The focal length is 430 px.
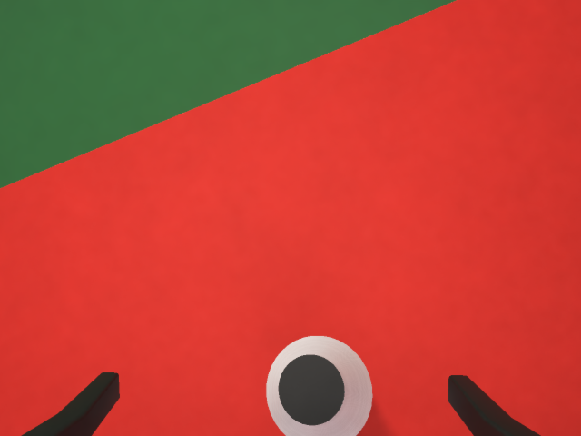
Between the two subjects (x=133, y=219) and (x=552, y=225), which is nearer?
(x=552, y=225)

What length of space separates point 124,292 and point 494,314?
313mm

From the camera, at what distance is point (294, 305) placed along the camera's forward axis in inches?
14.38

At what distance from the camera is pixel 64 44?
1623 millimetres

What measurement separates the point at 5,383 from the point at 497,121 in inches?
19.71

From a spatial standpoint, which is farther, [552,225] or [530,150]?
[530,150]

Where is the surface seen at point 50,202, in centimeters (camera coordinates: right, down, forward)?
(-24.9, -1.6, 43.8)

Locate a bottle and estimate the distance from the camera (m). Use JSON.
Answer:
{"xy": [319, 389], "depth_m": 0.197}

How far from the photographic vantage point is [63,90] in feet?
5.033

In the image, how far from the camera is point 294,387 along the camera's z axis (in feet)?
0.650

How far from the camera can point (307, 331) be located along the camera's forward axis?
14.01 inches

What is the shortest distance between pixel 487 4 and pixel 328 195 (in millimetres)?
269

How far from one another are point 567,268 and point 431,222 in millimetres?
107

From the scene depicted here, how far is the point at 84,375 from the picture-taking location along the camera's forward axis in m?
0.366

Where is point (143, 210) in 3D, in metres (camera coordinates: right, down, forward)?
(-0.144, -0.007, 0.419)

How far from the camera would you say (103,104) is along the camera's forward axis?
4.861 ft

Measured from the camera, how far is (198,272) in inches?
15.26
